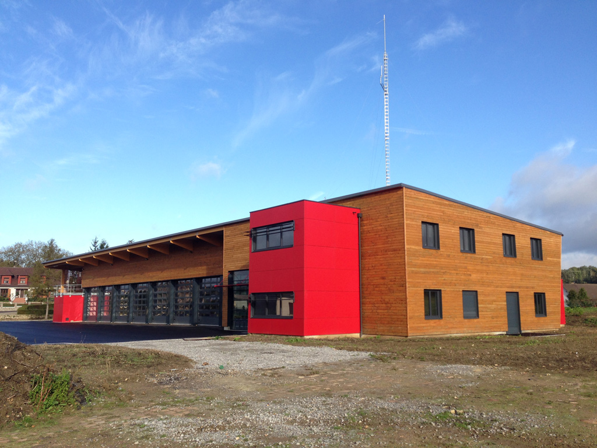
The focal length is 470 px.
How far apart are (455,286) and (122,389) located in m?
17.5

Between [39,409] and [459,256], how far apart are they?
1999 centimetres

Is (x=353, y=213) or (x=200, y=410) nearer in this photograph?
(x=200, y=410)

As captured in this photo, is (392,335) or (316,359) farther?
(392,335)

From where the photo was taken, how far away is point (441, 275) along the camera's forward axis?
870 inches

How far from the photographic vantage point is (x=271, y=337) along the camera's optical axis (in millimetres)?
20938

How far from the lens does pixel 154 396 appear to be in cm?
852

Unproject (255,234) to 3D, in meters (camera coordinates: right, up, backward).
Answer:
(-2.17, -0.52, -23.97)

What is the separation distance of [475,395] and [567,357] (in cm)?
670

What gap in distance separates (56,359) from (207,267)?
67.4 ft

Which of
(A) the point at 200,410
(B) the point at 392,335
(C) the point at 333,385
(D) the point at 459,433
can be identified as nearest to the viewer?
(D) the point at 459,433

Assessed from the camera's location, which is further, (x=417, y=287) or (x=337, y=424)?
(x=417, y=287)

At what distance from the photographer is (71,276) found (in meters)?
55.5

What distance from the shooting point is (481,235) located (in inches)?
973

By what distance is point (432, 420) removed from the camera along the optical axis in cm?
660

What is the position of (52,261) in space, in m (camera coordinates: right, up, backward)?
(-25.49, -3.90, -49.03)

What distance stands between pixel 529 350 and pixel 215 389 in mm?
10953

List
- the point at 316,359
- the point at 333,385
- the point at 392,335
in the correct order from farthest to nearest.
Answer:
the point at 392,335
the point at 316,359
the point at 333,385

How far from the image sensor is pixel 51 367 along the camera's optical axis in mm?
8102

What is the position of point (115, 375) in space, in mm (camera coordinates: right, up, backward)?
(-3996, -3308, -10336)

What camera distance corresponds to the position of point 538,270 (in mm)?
28594

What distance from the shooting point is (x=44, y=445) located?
18.6 ft

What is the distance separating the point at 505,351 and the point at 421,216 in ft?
25.8
